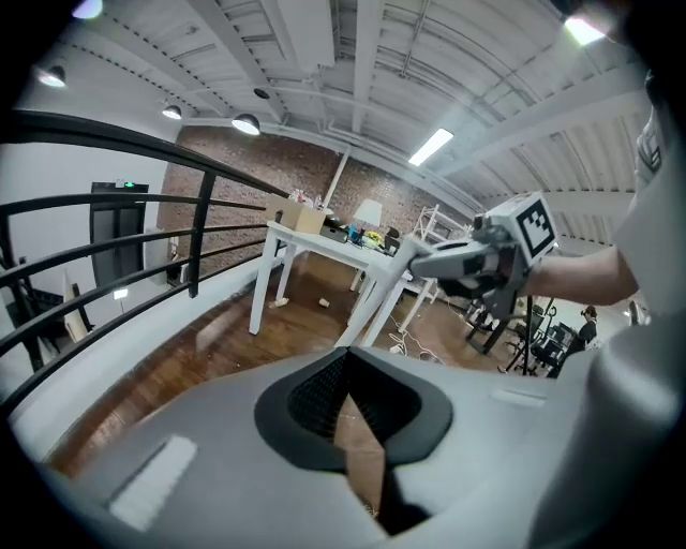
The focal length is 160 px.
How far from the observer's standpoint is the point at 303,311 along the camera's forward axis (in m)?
1.511

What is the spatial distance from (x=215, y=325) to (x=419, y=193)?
169.65 inches

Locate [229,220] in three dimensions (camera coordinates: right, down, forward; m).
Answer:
(-2.963, -1.266, 3.598)

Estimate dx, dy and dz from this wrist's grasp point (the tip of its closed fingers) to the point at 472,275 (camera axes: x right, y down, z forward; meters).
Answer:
(0.142, -0.046, 0.051)

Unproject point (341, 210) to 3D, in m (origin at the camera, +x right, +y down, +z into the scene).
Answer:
(-0.063, -1.351, 3.610)

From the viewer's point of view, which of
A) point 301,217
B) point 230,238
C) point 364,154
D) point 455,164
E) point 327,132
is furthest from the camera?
point 230,238

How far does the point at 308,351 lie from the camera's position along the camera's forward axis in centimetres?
108.0

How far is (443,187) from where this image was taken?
322.2 centimetres

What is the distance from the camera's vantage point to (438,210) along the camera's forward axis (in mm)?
3552

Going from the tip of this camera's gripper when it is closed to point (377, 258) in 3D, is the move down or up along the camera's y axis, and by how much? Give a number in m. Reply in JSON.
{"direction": "up", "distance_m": 0.116}

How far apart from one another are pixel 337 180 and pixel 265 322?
323.0cm

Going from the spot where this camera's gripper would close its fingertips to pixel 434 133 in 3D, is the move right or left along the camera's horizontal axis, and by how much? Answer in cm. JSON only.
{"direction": "right", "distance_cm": 111.9}

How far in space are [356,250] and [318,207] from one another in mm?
813

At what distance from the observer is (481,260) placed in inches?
6.00

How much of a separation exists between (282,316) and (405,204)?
356.4 centimetres

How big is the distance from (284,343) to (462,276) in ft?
3.870

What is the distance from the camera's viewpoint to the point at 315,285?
215.3 cm

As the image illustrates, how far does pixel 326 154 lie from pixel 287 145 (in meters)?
0.999

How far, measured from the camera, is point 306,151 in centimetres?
325.8

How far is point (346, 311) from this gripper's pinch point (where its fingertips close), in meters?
1.758

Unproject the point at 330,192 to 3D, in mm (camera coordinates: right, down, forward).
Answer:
(-298, -1699, 3377)

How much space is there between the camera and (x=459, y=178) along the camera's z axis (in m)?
3.059

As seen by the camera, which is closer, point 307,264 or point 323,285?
point 323,285

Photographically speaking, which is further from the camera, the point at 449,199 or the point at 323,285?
the point at 449,199

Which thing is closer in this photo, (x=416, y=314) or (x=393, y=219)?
(x=416, y=314)

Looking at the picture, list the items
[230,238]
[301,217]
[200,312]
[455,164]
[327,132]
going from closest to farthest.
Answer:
[301,217] → [200,312] → [455,164] → [327,132] → [230,238]

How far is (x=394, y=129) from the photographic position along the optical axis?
8.170 feet
